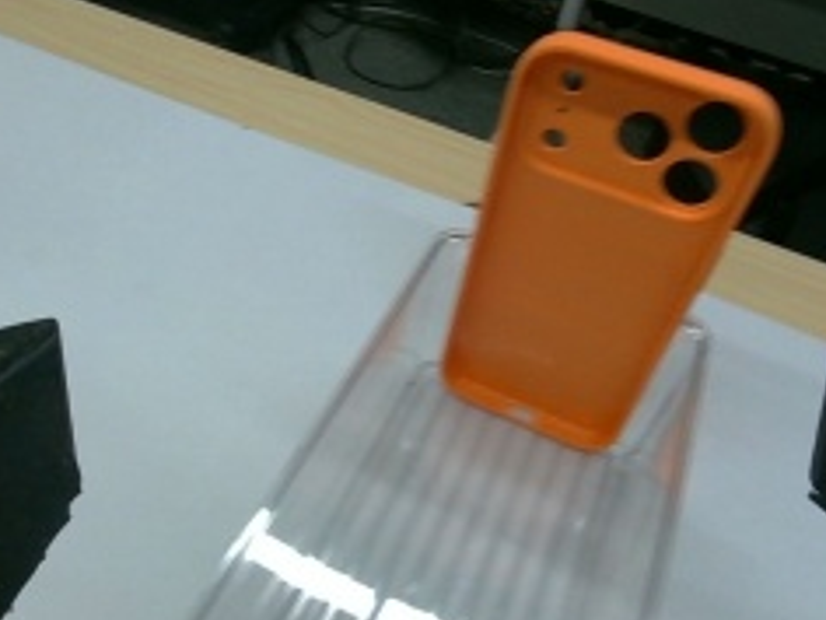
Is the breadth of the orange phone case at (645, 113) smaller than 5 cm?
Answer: no
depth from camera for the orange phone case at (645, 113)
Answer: 23.3 cm
